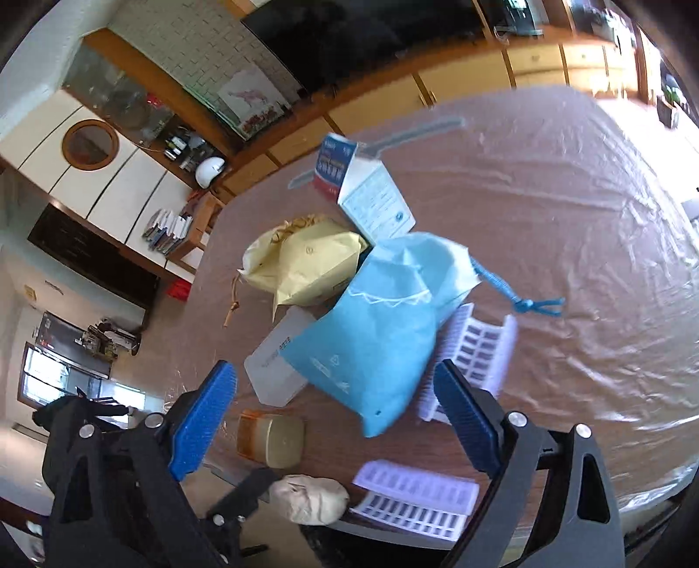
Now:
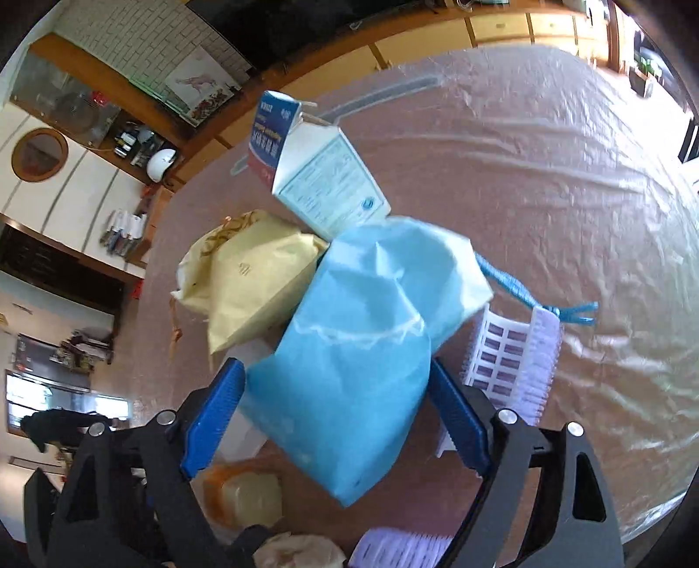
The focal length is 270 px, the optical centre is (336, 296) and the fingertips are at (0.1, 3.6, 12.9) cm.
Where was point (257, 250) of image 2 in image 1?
[319, 240]
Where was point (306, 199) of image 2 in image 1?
[358, 210]
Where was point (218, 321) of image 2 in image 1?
[285, 283]
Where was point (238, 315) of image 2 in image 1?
[302, 280]
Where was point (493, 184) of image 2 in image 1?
[491, 206]
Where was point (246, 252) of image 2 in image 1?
[310, 240]
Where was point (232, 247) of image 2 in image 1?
[298, 237]
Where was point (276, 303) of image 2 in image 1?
[327, 278]
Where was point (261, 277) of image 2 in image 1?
[321, 257]
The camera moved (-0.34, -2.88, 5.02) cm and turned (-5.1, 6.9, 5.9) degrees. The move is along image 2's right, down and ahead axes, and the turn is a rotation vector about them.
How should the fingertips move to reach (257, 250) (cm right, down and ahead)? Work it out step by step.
In image 1: (319, 240)
Lens distortion: small
Without the rotation = (319, 240) rotated by (5.1, -6.9, -5.9) degrees = (278, 217)
Shift in y = 217 - 250 = -33 px
Pixels from centre = 217 - 296 = -79 px
Depth = (focal length * move down - pixels from centre * move ahead) / shift = (270 * (-2.88) - (-79) * 5.02) / (-33) = (-777.6 - (-396.58)) / (-33) = -381.02 / (-33) = 11.5 cm
Right of the camera = (x - centre x) * depth / focal length = (257 - 336) * 11.5 / 270 = -3.4 cm
Down from the camera = (y - centre y) * depth / focal length = (250 - 296) * 11.5 / 270 = -2.0 cm
From the fingertips = (right, down, depth) - fingertips = (-3.4, -2.0, 11.5) - (0.1, 3.6, 12.9) = (-3.5, -5.6, -1.4) cm
Would the fingertips close on that exact spot? no
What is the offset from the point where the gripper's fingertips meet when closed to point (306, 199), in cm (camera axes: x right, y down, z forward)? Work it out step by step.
In image 1: (358, 210)
Lens distortion: too large to triangulate
Depth by eye ~ 11.2 cm
Right of the camera ~ -1.3 cm
Down from the camera ~ -4.2 cm
From the fingertips = (right, down, depth) - fingertips = (-1.3, -4.2, 11.2) - (0.1, 3.6, 12.9) = (-1.4, -7.8, -1.7) cm
Would the fingertips close on that exact spot? no
